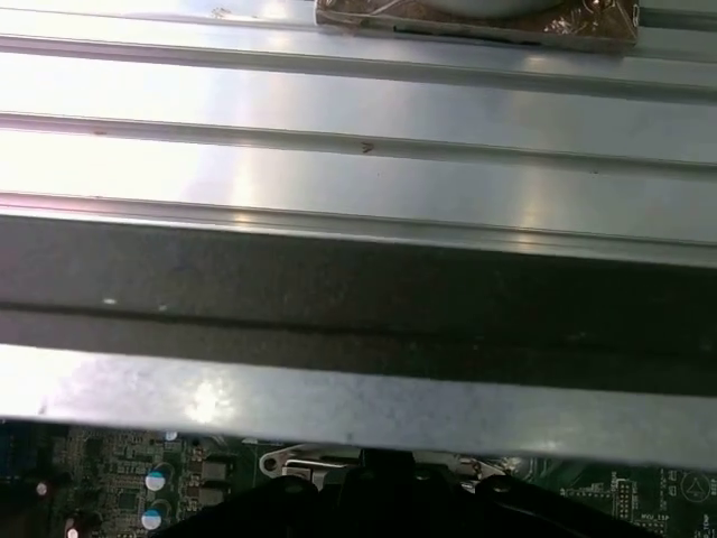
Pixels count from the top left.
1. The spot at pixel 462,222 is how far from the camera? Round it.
9 in.
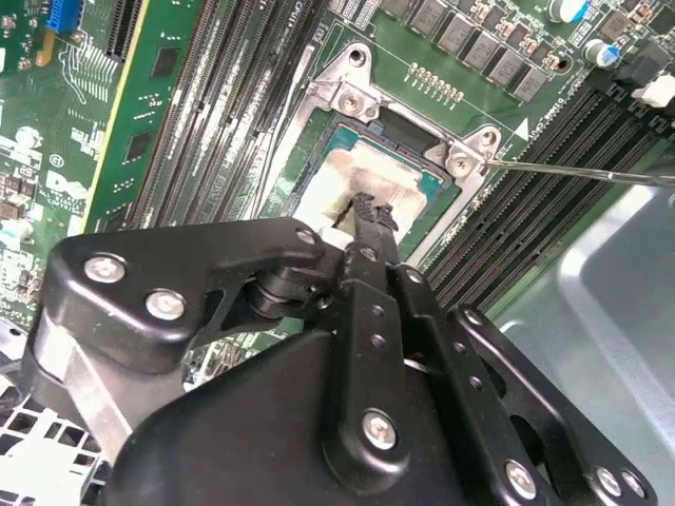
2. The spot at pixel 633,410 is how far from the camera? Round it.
5 in.
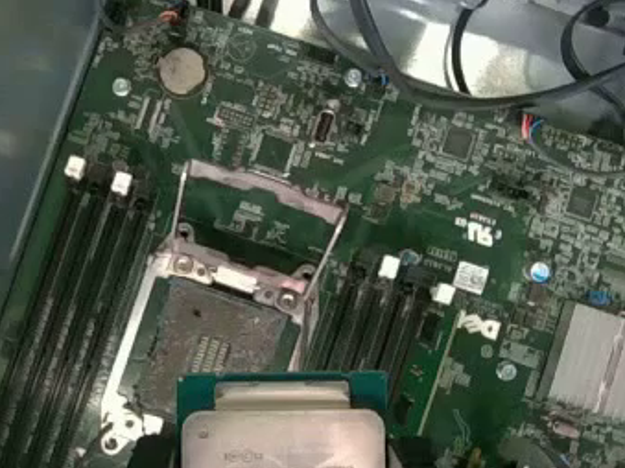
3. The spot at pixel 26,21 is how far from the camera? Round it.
9 in.
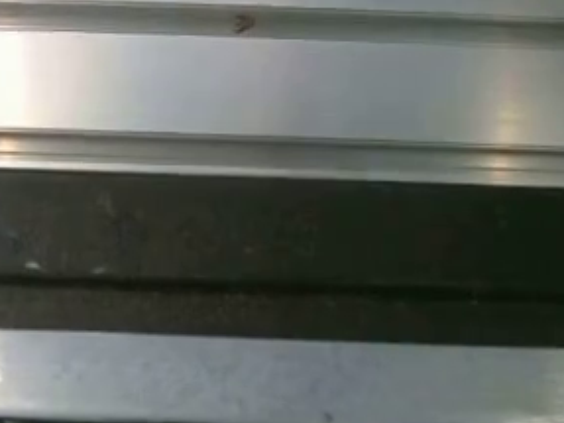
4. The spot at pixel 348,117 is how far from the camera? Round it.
10 in.
